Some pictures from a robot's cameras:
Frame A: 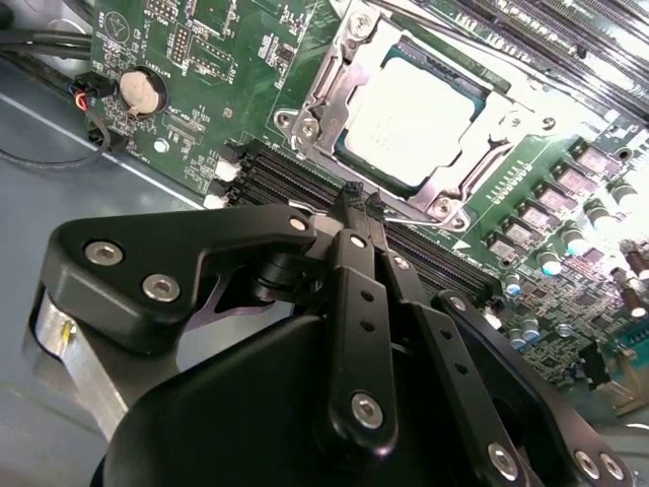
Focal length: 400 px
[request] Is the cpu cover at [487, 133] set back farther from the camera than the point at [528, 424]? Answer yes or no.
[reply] yes
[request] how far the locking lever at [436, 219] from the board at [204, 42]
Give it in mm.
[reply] It comes to 130 mm.
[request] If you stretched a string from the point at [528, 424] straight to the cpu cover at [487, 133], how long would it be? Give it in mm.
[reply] Estimated: 110 mm.
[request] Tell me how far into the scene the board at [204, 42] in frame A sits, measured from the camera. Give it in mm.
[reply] The depth is 172 mm.
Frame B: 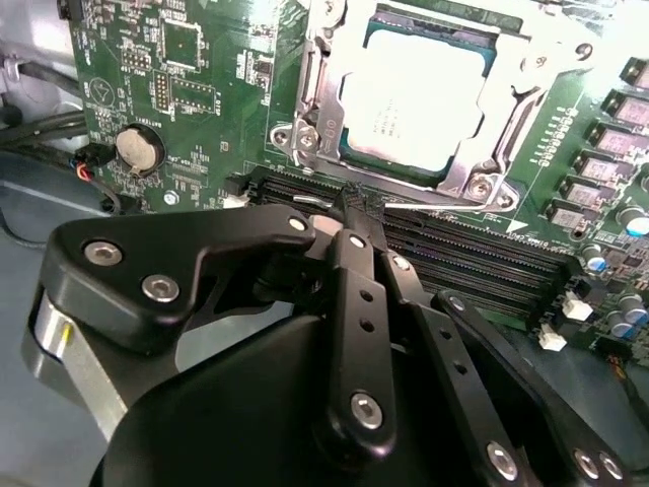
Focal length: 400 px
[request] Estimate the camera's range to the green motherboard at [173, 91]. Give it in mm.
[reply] Approximately 169 mm.
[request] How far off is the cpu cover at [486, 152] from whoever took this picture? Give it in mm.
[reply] 145 mm from the camera.
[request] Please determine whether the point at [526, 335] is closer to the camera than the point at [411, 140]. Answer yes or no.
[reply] no
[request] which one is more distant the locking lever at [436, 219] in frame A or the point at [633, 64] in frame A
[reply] Farther: the locking lever at [436, 219] in frame A
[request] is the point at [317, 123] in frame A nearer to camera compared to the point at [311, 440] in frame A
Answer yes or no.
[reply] no
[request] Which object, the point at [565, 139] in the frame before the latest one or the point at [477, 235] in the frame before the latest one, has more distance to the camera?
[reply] It would be the point at [477, 235] in the frame before the latest one.
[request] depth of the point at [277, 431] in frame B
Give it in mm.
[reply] I'd estimate 61 mm.
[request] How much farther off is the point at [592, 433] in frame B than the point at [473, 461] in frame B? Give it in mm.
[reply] Something like 23 mm.
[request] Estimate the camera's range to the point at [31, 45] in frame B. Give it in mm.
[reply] Estimated at 190 mm.
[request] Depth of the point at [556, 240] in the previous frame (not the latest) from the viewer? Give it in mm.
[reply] I'd estimate 182 mm.
